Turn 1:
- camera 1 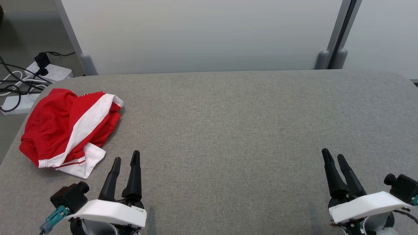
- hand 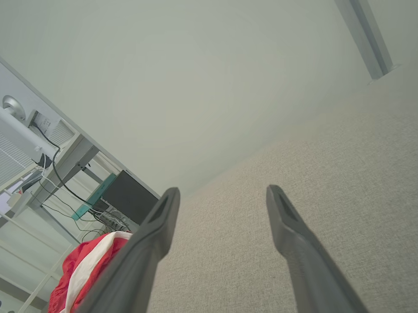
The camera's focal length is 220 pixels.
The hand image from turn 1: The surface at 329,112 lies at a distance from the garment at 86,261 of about 59.9 centimeters.
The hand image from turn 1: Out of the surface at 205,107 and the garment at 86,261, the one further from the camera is the surface at 205,107.
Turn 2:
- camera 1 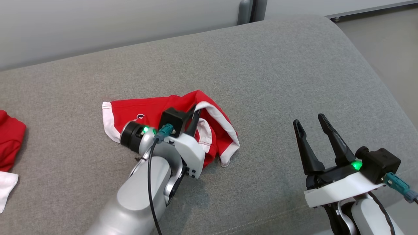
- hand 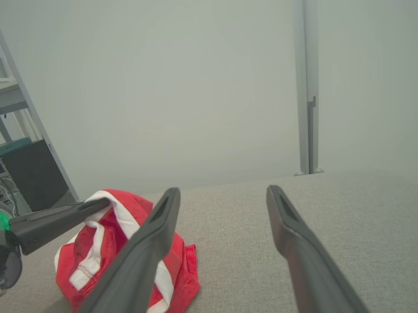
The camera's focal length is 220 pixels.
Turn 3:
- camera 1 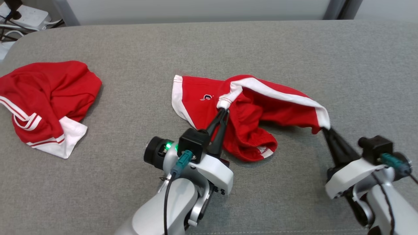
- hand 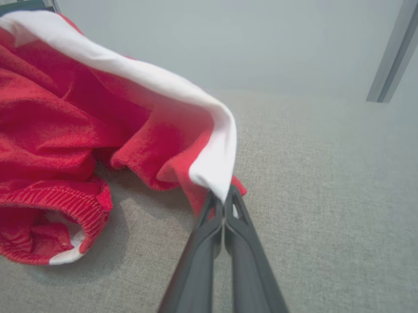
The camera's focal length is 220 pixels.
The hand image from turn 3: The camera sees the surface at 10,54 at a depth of 12.7 centimeters.
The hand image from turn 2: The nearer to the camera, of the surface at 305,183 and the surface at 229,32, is the surface at 305,183.
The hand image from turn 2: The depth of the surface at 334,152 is 74.9 centimeters.
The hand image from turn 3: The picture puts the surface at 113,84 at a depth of 13.3 centimeters.
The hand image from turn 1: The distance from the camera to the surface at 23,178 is 237.3 centimeters.
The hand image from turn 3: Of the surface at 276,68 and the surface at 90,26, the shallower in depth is the surface at 276,68.
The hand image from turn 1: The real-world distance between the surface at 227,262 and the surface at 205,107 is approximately 59.1 centimeters.
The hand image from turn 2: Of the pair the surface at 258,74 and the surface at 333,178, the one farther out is the surface at 258,74.
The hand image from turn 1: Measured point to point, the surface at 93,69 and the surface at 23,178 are 232.5 centimeters apart.
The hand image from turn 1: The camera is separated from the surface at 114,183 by 177.4 centimeters.
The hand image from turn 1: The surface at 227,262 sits 28.5 centimeters from the camera.
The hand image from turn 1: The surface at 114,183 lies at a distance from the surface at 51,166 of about 65.6 centimeters.
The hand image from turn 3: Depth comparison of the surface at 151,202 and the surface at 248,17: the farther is the surface at 248,17.
